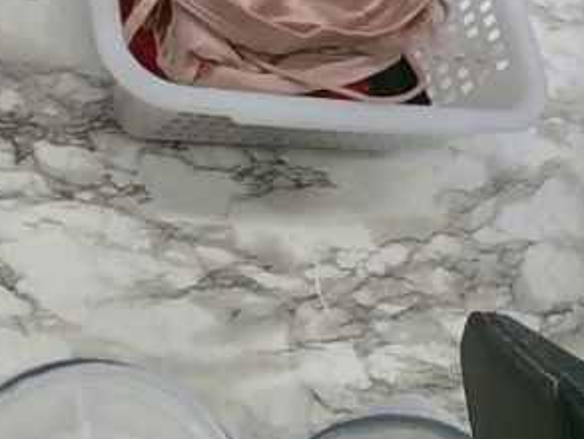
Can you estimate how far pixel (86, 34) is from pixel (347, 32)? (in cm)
Around 16.8 centimetres.
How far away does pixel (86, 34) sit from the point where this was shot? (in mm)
The camera is 509 millimetres from pixel (86, 34).
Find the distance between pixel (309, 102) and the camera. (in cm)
It's roughly 42.1 centimetres from the lens.
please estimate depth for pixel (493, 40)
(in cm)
It's 52.4 centimetres away.
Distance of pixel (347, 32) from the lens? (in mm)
435 millimetres.
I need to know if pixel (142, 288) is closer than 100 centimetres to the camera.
yes
